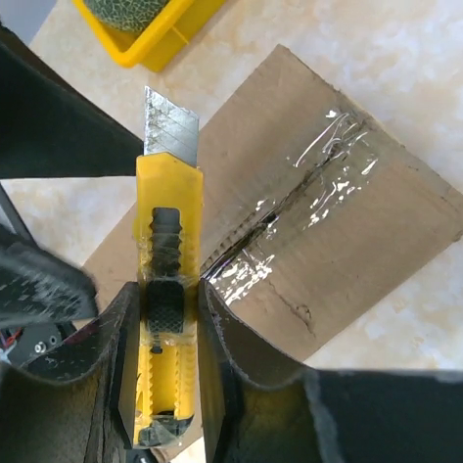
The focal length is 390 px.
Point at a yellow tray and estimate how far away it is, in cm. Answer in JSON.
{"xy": [152, 48], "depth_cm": 38.0}
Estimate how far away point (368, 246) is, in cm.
22.5
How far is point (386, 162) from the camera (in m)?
0.22
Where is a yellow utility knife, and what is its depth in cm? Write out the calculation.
Location: (166, 229)
Opposite edges: (138, 266), (198, 269)
Apparent size = sqrt((198 - 138)^2 + (269 - 266)^2) = 60 px
Real size: about 2.2 cm
Depth = focal length * real size / apparent size = 390 * 2.2 / 60 = 14.3 cm
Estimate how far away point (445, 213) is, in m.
0.20
